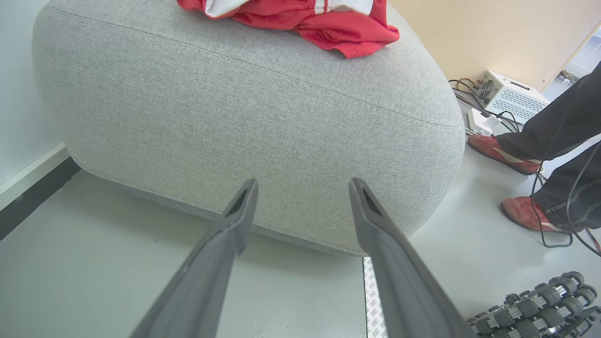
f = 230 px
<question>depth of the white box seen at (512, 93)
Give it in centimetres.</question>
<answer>That's 108.5 centimetres.</answer>
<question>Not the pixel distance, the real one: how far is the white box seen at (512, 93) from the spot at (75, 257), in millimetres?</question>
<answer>Straight line: 1668 millimetres.</answer>
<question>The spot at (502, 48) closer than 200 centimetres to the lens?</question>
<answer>yes</answer>
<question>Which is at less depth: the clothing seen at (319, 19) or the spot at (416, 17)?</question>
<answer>Pretty sure it's the clothing seen at (319, 19).</answer>
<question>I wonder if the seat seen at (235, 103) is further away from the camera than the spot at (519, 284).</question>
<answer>no</answer>
